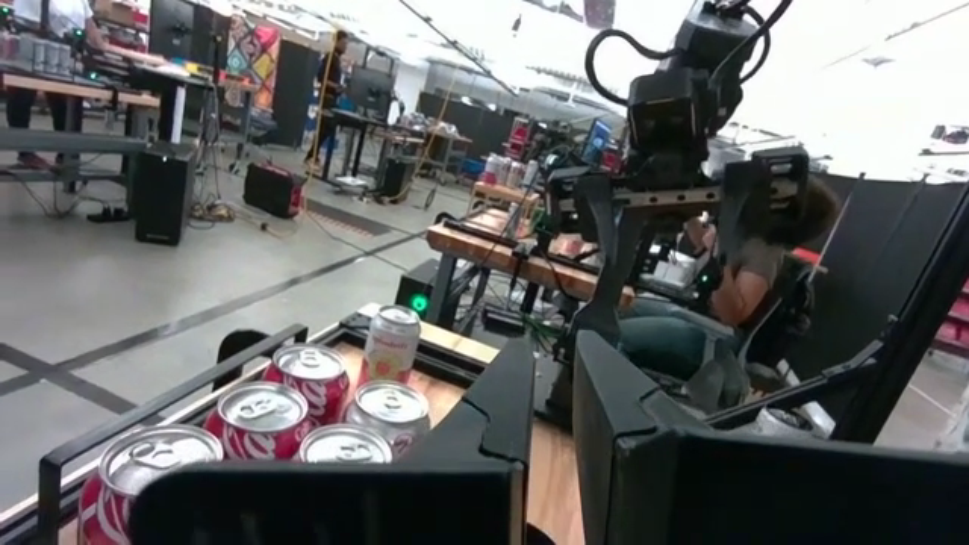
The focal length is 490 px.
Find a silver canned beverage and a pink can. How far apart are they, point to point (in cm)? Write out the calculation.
Silver canned beverage: pixel (341, 444), depth ≈ 30.3 cm
Pink can: pixel (308, 368), depth ≈ 37.0 cm
Difference in the image plane ≈ 5.7 cm
Depth difference = 37.0 - 30.3 = 6.7 cm
Distance = sqrt(difference in the image plane^2 + depth difference^2) = sqrt(5.7^2 + 6.7^2) = 8.8 cm
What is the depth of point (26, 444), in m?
1.476
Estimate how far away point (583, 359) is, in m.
0.091
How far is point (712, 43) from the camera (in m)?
0.373
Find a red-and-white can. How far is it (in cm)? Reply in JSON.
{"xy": [261, 424], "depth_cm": 30.0}
